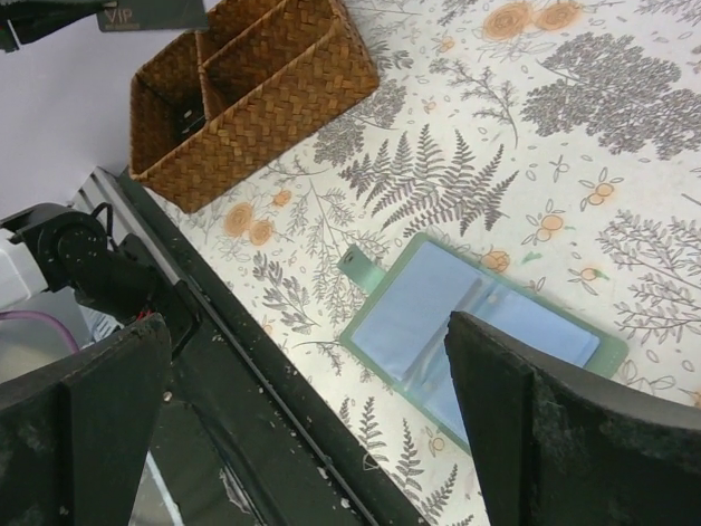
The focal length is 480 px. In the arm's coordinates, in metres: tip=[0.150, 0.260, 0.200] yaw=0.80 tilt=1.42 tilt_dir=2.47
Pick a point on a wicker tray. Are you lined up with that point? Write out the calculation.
Wicker tray: at (224, 73)
Where the gripper would land if lowered straight down: (492, 423)
Gap right in the picture ≈ -0.193 m
Gap up in the picture ≈ 0.371 m
Picture right, in the arm's axes = (cos(yaw), sin(yaw)) = (cos(0.80), sin(0.80)) = (0.697, 0.717)
Picture up, in the arm's axes = (-sin(yaw), cos(yaw)) = (-0.717, 0.697)
Move = gap right × picture right + gap up × picture up = -0.193 × (0.697, 0.717) + 0.371 × (-0.717, 0.697) = (-0.401, 0.120) m
New position = tip + move = (0.150, 0.260) + (-0.401, 0.120) = (-0.251, 0.380) m
Distance to move = √((-0.401)² + 0.120²) = 0.419 m
Lined up (within 0.02 m)? 0.419 ≥ 0.02, so no
